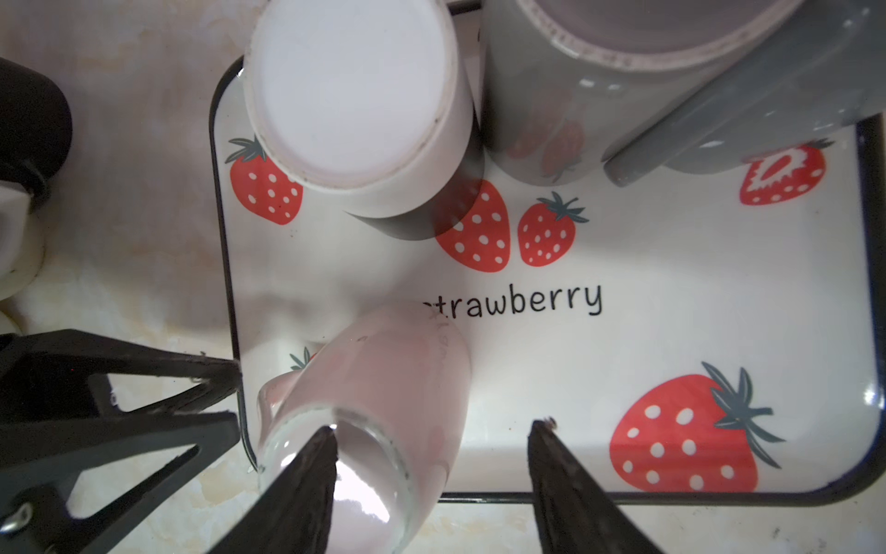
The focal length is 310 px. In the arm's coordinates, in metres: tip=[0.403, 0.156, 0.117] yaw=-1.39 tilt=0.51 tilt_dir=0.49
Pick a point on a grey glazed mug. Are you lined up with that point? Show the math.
Grey glazed mug: at (592, 66)
Where the gripper would land: (429, 431)
Error right in the image ~ 0.042 m
Error up in the image ~ 0.093 m
Image right, in the arm's axes = (cos(yaw), sin(yaw)) = (cos(-1.39), sin(-1.39)) = (0.180, -0.984)
Image up, in the arm's axes = (-sin(yaw), cos(yaw)) = (0.984, 0.180)
Move = error right * image right + error up * image up = 0.042 * (0.180, -0.984) + 0.093 * (0.984, 0.180) = (0.099, -0.025) m
Target = tip + move = (0.403, 0.156) + (0.099, -0.025) = (0.502, 0.131) m
Length of the move = sqrt(0.099**2 + (-0.025)**2) = 0.102 m
Lined up (within 0.02 m)? 0.102 >= 0.02, so no
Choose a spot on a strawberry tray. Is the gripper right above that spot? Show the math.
Strawberry tray: at (675, 320)
Where the gripper would land: (429, 431)
Error right in the image ~ 0.125 m
Error up in the image ~ 0.022 m
Image right, in the arm's axes = (cos(yaw), sin(yaw)) = (cos(-1.39), sin(-1.39)) = (0.180, -0.984)
Image up, in the arm's axes = (-sin(yaw), cos(yaw)) = (0.984, 0.180)
Move = error right * image right + error up * image up = 0.125 * (0.180, -0.984) + 0.022 * (0.984, 0.180) = (0.044, -0.119) m
Target = tip + move = (0.403, 0.156) + (0.044, -0.119) = (0.447, 0.037) m
Length of the move = sqrt(0.044**2 + (-0.119)**2) = 0.127 m
Lined up (within 0.02 m)? 0.127 >= 0.02, so no
